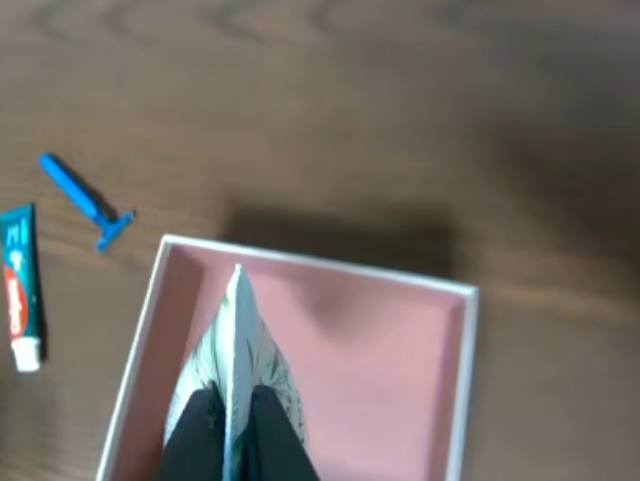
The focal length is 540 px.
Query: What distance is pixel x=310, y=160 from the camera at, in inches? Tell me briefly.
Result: 17.3 in.
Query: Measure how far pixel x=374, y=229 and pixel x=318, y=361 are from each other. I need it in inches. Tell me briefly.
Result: About 4.3 in, straight-line.
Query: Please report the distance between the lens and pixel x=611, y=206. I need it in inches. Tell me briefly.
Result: Depth: 16.2 in.
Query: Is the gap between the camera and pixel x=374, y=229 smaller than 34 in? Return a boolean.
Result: True
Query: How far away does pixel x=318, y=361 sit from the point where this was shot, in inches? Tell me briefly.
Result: Maybe 15.5 in.
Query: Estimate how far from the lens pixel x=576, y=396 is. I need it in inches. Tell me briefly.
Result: 14.9 in, roughly.
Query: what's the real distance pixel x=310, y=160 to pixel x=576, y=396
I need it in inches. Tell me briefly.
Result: My estimate is 9.8 in.
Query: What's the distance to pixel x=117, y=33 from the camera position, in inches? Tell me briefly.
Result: Around 19.4 in.
